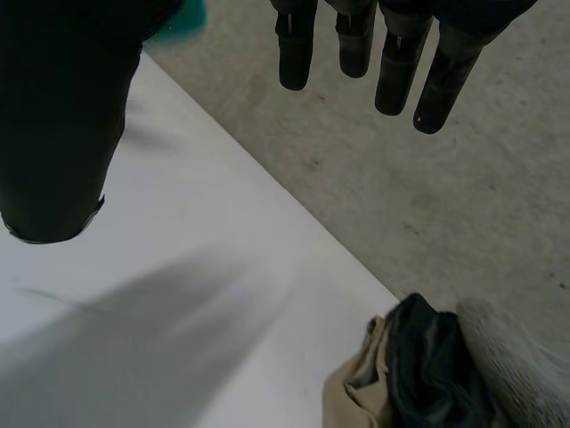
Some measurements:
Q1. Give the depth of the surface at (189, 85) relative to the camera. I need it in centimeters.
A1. 70.9

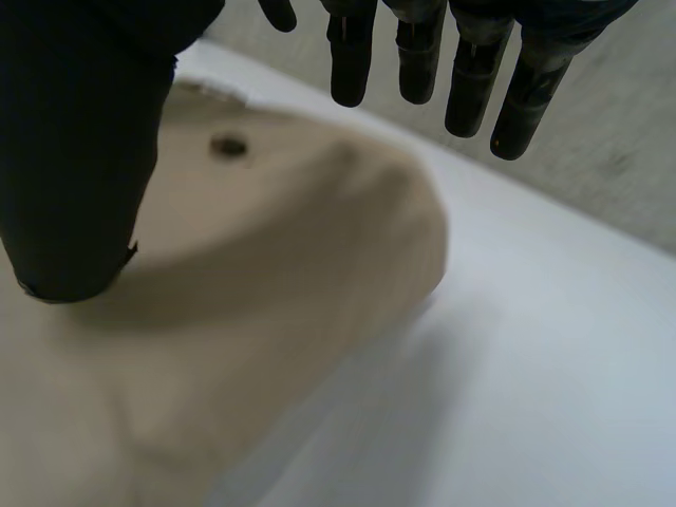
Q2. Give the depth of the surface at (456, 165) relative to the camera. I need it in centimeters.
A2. 55.8

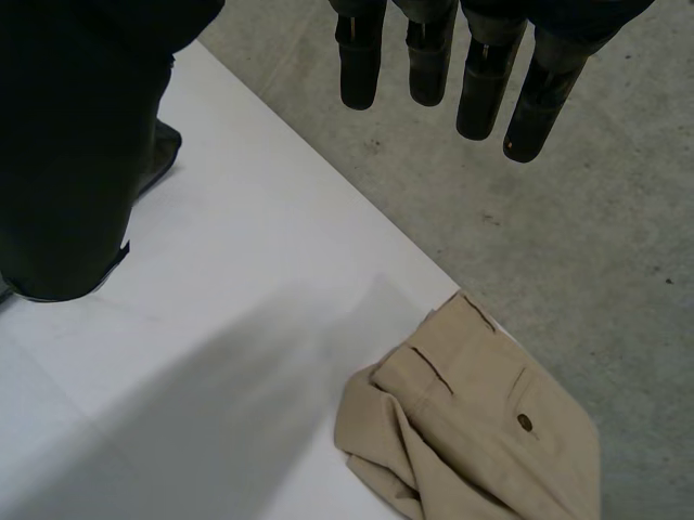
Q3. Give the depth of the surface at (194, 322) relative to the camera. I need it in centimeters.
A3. 28.8

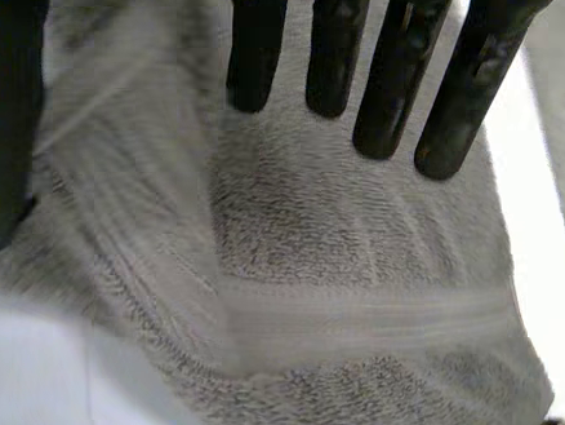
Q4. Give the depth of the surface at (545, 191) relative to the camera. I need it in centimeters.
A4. 53.0

